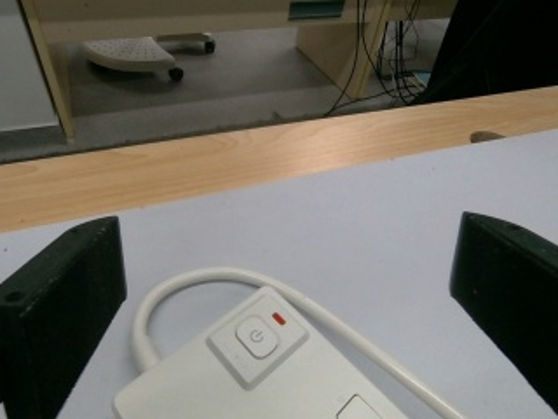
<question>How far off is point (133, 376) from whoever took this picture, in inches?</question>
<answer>6.7in</answer>
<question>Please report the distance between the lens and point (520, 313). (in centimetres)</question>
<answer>8.1cm</answer>
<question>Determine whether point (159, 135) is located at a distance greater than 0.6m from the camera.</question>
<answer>Yes</answer>
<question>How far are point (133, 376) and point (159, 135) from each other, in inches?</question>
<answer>50.0in</answer>
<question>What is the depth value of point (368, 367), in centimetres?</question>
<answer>19.1cm</answer>
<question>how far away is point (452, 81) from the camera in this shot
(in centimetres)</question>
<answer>134.7cm</answer>
